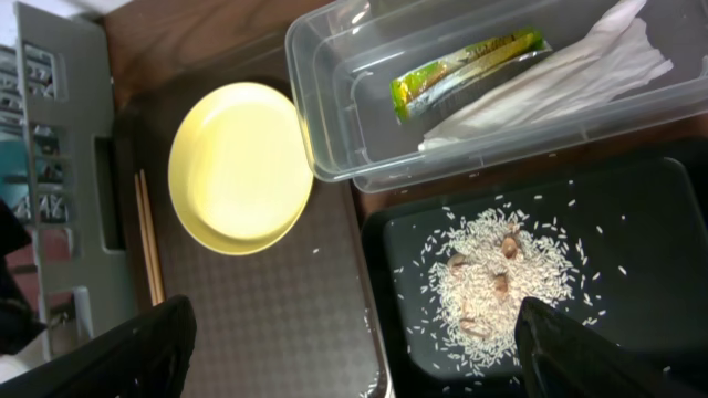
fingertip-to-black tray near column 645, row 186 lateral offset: 231 millimetres right
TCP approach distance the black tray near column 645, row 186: 189 millimetres
